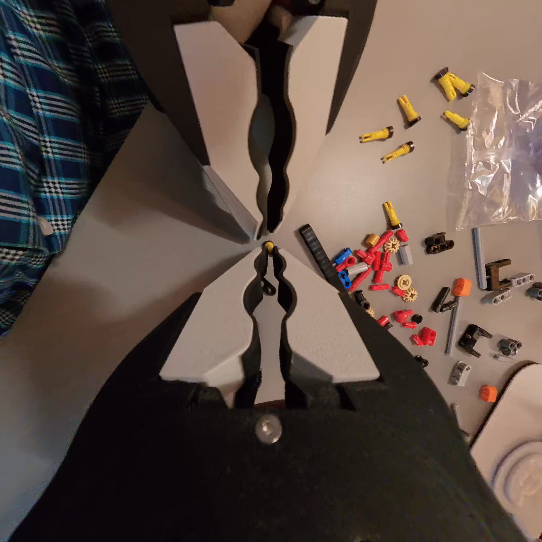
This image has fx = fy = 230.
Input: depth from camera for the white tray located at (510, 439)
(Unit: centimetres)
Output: 23.8
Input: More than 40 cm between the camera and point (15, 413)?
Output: No.
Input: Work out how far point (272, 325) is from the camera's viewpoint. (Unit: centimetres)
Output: 17.7
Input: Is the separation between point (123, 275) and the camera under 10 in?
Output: Yes.
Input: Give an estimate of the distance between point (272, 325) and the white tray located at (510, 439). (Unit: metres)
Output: 0.290
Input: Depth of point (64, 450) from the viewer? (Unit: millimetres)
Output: 160
